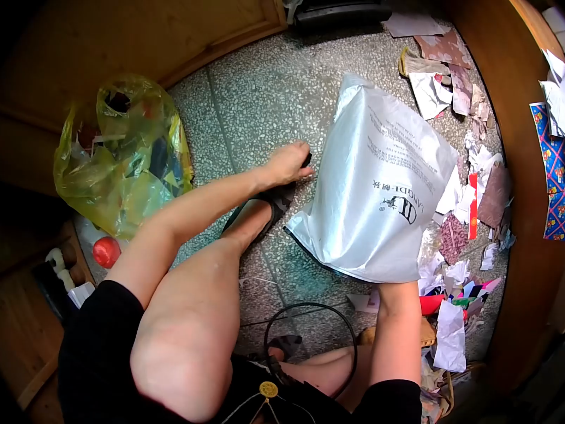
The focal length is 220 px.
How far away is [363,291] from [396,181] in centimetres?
34.4

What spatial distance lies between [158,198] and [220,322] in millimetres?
416

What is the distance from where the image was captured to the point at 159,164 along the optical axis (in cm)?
47.3

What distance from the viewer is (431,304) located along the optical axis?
1.598 ft

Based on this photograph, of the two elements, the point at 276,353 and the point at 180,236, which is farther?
the point at 276,353

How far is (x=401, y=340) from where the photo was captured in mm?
220

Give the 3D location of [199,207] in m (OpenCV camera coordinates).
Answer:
(-0.126, -0.007, 0.312)

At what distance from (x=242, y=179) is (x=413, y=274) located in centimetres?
31.4

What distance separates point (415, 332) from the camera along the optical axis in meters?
0.228

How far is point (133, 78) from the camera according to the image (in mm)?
358

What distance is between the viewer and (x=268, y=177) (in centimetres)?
38.5

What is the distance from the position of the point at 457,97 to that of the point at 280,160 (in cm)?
53.6

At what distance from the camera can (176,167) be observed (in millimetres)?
469

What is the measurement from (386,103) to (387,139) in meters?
0.119

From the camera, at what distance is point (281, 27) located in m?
0.411

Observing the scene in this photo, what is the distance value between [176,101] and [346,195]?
0.499m

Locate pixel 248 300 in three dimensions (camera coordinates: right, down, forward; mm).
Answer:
(-100, 254, 585)

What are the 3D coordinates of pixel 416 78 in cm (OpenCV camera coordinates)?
(34.2, -35.7, 40.8)

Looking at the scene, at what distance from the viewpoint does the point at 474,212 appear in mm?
466

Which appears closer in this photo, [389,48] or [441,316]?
[389,48]

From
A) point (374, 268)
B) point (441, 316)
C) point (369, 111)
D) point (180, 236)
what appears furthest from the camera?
point (441, 316)

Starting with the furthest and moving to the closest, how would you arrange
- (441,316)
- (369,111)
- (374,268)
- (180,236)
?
(441,316)
(369,111)
(180,236)
(374,268)

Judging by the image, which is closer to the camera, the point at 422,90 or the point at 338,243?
the point at 338,243
